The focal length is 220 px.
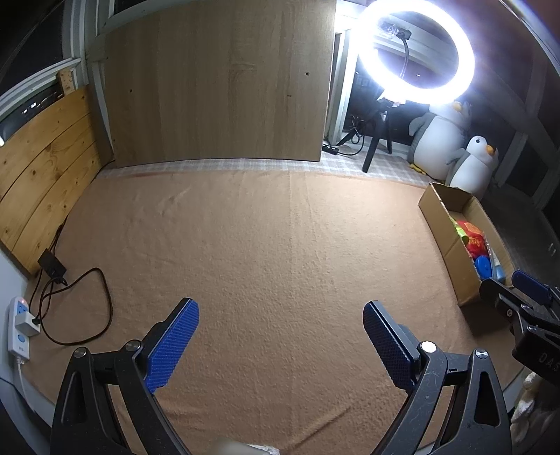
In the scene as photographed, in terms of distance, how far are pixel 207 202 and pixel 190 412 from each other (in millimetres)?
330

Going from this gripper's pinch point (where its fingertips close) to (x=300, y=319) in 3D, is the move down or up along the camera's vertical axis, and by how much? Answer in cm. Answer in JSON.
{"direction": "down", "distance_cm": 6.5}

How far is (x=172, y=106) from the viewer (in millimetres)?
373

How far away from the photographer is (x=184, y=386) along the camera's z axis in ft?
0.602

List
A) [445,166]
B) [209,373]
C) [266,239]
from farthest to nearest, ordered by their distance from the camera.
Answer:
[445,166]
[266,239]
[209,373]

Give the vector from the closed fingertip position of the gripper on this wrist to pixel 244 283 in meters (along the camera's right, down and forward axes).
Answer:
(-0.047, 0.025, 0.146)

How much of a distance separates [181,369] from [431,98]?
2.118 feet

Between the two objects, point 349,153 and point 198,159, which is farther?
point 349,153

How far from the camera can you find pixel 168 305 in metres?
0.246

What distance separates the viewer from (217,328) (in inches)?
9.25

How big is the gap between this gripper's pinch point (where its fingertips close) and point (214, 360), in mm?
152

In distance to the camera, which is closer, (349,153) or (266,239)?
(266,239)

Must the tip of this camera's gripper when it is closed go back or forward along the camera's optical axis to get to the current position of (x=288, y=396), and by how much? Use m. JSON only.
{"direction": "forward", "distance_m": 0.058}

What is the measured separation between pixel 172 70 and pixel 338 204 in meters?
0.462

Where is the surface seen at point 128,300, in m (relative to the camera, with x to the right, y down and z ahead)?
(-0.214, 0.089, 0.240)

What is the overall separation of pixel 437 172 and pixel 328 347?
0.560 metres

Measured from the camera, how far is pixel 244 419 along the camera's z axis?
16.8 centimetres

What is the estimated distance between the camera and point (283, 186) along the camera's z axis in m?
0.409

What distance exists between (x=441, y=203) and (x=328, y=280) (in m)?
0.270

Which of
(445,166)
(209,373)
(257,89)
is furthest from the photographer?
(445,166)

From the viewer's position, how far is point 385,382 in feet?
0.642

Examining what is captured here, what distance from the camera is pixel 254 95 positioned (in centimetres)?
37.6

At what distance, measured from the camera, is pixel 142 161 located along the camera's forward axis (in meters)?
0.451

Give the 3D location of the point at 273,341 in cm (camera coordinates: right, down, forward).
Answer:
(-0.8, 12.0, 23.1)

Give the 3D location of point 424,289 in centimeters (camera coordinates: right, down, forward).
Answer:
(22.6, 8.2, 27.9)

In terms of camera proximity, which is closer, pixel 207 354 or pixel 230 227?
pixel 207 354

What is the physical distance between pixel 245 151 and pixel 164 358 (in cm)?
46.4
